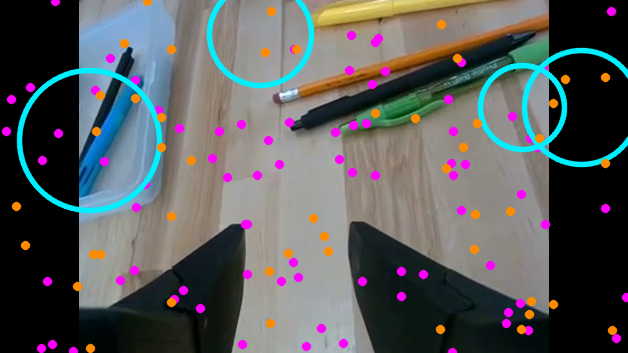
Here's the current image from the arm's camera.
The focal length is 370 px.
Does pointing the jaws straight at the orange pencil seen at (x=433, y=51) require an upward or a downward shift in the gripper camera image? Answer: up
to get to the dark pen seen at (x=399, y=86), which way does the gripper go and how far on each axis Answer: 7cm to the right / 3cm up / 13cm forward
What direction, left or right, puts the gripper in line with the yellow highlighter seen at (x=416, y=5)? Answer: right
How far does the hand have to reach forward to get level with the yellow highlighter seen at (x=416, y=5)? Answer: approximately 17cm
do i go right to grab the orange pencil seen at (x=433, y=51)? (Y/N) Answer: Y
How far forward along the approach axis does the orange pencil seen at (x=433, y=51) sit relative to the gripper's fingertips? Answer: approximately 14cm
